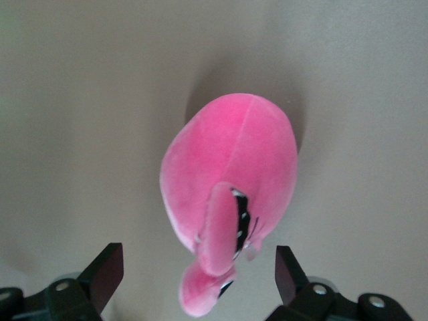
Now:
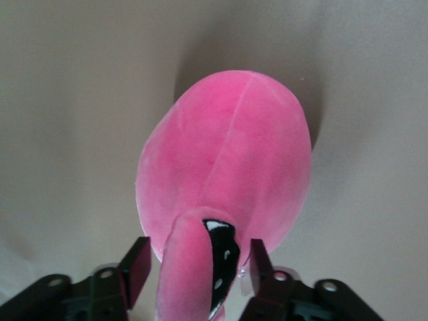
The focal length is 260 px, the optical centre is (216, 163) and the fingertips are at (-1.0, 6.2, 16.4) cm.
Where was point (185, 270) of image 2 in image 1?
[222, 216]
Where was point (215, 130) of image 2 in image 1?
[230, 134]
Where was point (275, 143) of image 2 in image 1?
[272, 144]
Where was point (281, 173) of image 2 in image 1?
[277, 166]
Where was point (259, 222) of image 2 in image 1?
[262, 201]
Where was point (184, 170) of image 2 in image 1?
[208, 161]
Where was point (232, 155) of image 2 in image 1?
[243, 151]
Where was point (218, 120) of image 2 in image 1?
[231, 127]
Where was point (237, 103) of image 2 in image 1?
[244, 116]
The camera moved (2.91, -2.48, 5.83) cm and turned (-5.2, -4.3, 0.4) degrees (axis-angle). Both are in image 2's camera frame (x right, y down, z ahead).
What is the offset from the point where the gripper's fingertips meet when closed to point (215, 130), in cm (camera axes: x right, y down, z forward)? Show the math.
Same point in image 1: (230, 134)
Lens distortion: small
Without the rotation = (230, 134) rotated by (5.2, 4.3, -0.4) degrees = (250, 109)
Disparity in x = 250 − 215 = 35 px
Pixels from centre = 250 − 216 = 34 px
Depth = (focal length × move right − pixels from centre × move ahead) / disparity = (260 × 2.91 − 34 × 5.83) / 35 = (756.6 − 198.22) / 35 = 558.38 / 35 = 16.0 cm
Right of the camera = (x − centre x) × depth / focal length = (215 − 216) × 16.0 / 260 = -0.1 cm
Down from the camera = (y − centre y) × depth / focal length = (130 − 163) × 16.0 / 260 = -2.0 cm
From the fingertips = (right, down, depth) − fingertips = (-0.1, -2.0, 16.0) − (-1.0, 6.2, 16.4) = (0.9, -8.2, -0.4) cm
If I closed now, would that point be between the fingertips? no
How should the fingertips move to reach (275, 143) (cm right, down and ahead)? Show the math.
Same point in image 1: (272, 144)
Lens distortion: small
Without the rotation = (272, 144) rotated by (5.2, 4.3, -0.4) degrees = (293, 119)
Disparity in y = 119 − 143 = -24 px
Pixels from centre = 119 − 163 = -44 px
Depth = (focal length × move down − pixels from centre × move ahead) / disparity = (260 × (-2.48) − (-44) × 5.83) / (-24) = (-644.8 − (-256.52)) / (-24) = -388.28 / (-24) = 16.2 cm
Right of the camera = (x − centre x) × depth / focal length = (275 − 216) × 16.2 / 260 = 3.7 cm
Down from the camera = (y − centre y) × depth / focal length = (143 − 163) × 16.2 / 260 = -1.2 cm
From the fingertips = (right, down, depth) − fingertips = (3.7, -1.2, 16.2) − (-1.0, 6.2, 16.4) = (4.7, -7.4, -0.2) cm
If I closed now, would that point be between the fingertips? no
